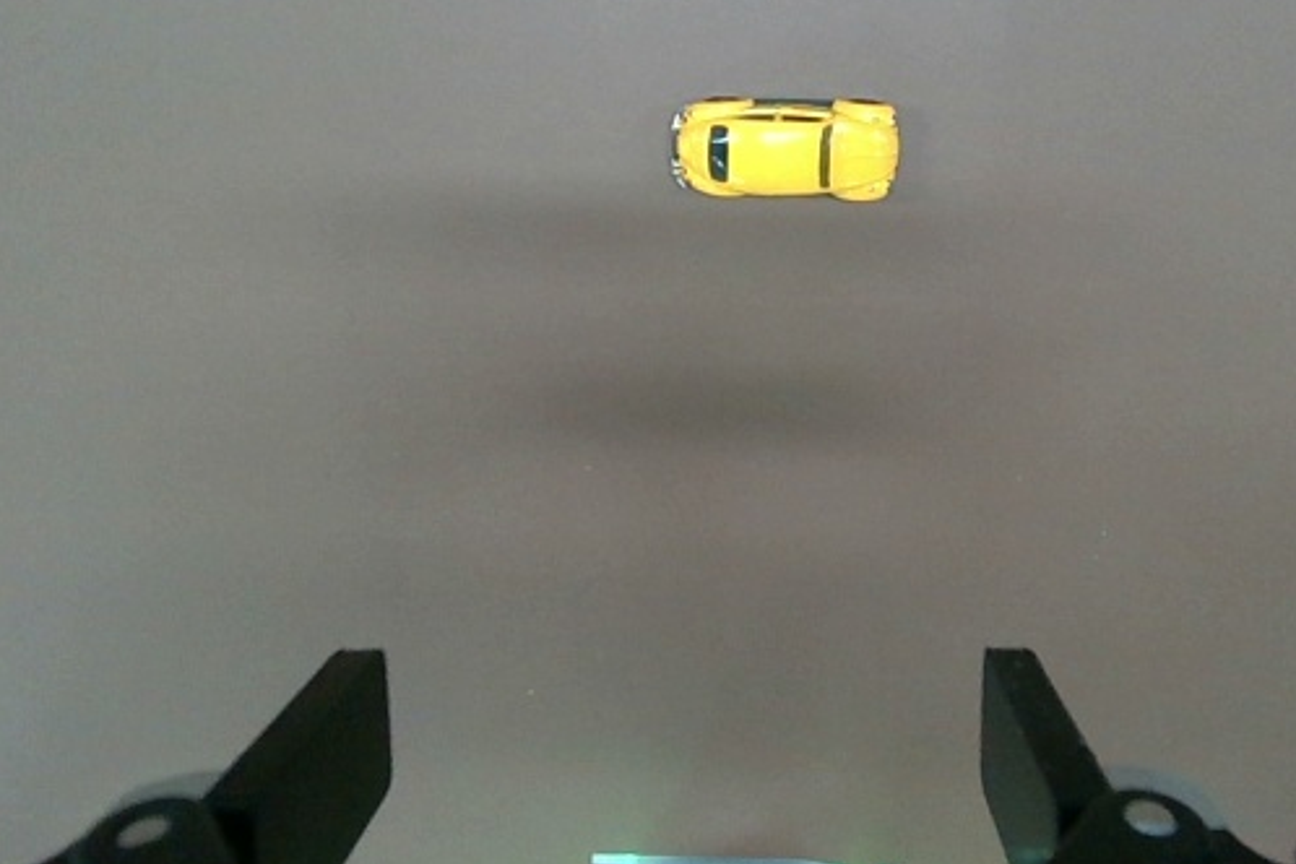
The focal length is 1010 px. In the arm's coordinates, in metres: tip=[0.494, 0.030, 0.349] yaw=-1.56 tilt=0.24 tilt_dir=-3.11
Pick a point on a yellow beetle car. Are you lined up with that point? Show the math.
Yellow beetle car: at (735, 144)
Spot straight below the gripper: (725, 192)
Gap right in the picture ~ 0.005 m
Gap up in the picture ~ 0.024 m
Picture right, in the arm's axes = (cos(yaw), sin(yaw)) = (cos(-1.56), sin(-1.56)) = (0.011, -1.000)
Picture up, in the arm's axes = (-sin(yaw), cos(yaw)) = (1.000, 0.011)
Move = gap right * picture right + gap up * picture up = 0.005 * (0.011, -1.000) + 0.024 * (1.000, 0.011) = (0.024, -0.005) m
New position = tip + move = (0.494, 0.030) + (0.024, -0.005) = (0.518, 0.025) m
Length of the move = sqrt(0.024**2 + (-0.005)**2) = 0.025 m
Lined up (within 0.02 m)? 0.025 >= 0.02, so no
